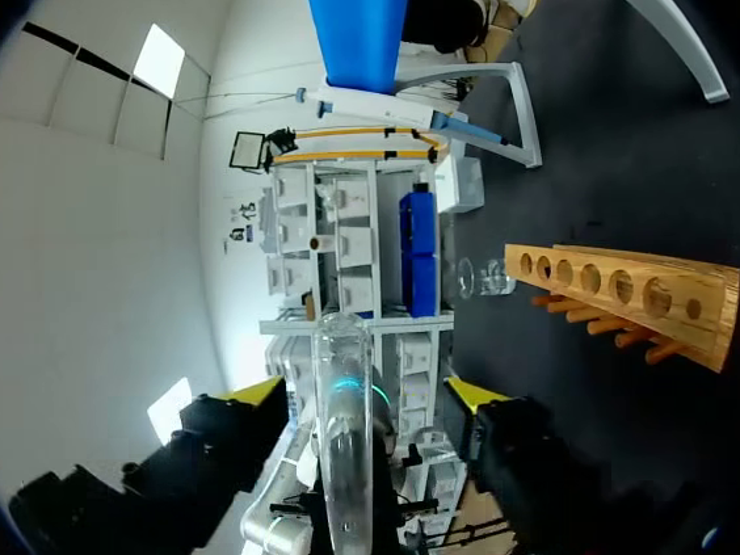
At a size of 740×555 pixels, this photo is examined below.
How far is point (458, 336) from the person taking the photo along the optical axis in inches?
28.20

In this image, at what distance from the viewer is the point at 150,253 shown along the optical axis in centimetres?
162.6

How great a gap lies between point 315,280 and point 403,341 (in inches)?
30.37

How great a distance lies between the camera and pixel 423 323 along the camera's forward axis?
6.346ft

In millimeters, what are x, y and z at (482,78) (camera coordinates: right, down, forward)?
(214, -378, 392)

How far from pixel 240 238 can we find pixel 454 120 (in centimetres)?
248.2

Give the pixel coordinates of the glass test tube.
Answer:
(340,436)

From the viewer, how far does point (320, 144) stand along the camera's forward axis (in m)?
2.160

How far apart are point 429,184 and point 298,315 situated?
1.471m

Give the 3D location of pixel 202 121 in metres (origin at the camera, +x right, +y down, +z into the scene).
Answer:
(-1.727, -1.639, 2.158)

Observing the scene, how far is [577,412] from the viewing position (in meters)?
0.224

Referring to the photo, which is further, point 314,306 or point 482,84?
point 314,306

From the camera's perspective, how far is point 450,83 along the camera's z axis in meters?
2.075

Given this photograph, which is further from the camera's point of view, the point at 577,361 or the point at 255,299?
the point at 255,299

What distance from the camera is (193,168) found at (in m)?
2.149

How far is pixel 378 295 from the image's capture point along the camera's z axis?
1.917 meters

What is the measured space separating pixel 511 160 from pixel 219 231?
2591mm

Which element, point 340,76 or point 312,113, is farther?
point 312,113
